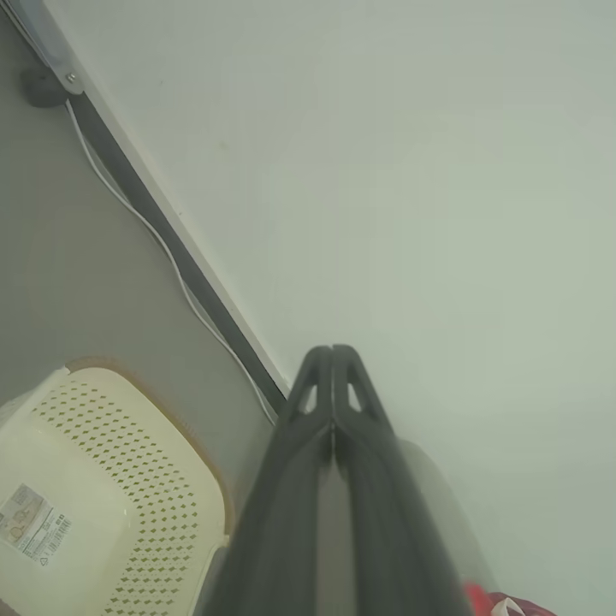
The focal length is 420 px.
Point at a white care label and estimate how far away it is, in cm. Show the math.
Position in the image: (32, 524)
Edge pixels: (3, 504), (60, 544)
Apparent size = sqrt((60 - 3)^2 + (544 - 504)^2) = 70 px
Physical size: about 7.9 cm
Distance = focal length * physical size / apparent size = 420 * 7.9 / 70 = 47.4 cm
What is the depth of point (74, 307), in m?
0.59
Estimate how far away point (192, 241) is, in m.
0.79
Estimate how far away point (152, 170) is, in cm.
73.1
